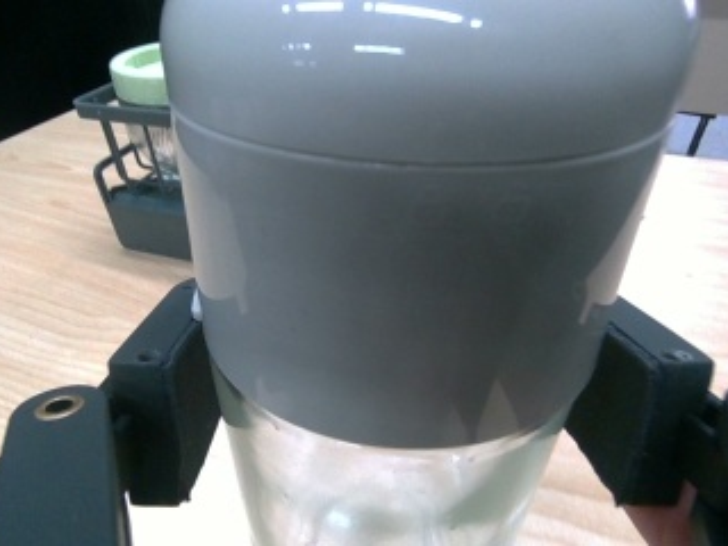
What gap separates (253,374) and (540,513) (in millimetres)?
175

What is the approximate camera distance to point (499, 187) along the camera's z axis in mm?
46

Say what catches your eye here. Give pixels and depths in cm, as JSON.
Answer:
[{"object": "jar", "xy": [426, 244], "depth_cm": 4.8}]

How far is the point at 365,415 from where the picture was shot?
60mm

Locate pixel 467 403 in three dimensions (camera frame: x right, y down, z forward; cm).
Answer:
(1.3, 1.6, 6.1)

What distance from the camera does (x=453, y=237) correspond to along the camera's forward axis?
0.05 metres

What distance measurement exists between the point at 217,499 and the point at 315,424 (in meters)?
0.17

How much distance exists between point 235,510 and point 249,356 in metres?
0.16

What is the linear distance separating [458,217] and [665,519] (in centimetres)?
6.4

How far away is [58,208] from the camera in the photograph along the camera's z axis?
1.279 ft

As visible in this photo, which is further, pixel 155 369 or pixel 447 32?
pixel 155 369

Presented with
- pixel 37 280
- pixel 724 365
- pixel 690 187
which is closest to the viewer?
pixel 724 365

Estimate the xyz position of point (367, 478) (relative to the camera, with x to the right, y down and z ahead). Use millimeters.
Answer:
(0, 28, 67)

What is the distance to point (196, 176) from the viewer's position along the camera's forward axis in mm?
55

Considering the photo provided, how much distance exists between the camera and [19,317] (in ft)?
0.94

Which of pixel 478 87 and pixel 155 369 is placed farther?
pixel 155 369

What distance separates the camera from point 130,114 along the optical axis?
0.891 feet

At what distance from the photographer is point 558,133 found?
4.5cm
